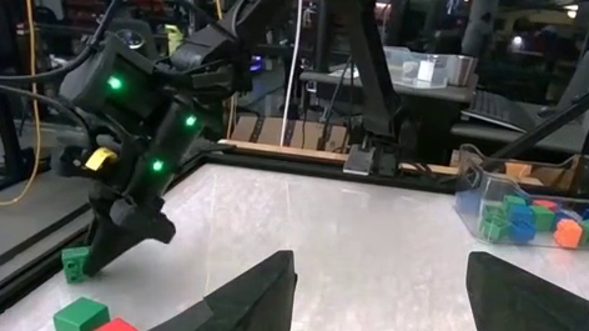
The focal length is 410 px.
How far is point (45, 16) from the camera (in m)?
3.125
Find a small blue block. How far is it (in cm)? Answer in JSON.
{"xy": [523, 229], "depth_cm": 59.6}
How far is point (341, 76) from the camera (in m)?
1.034
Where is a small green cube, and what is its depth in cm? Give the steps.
Location: (74, 255)
Opposite edges: (75, 247), (75, 282)
Apparent size = 282 - 247 = 35 px
Real size ≈ 3.8 cm
Distance = focal length · real size / apparent size = 410 · 3.8 / 35 = 44.5 cm
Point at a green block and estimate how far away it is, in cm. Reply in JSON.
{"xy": [81, 317], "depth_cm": 34.8}
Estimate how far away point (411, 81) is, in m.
1.057
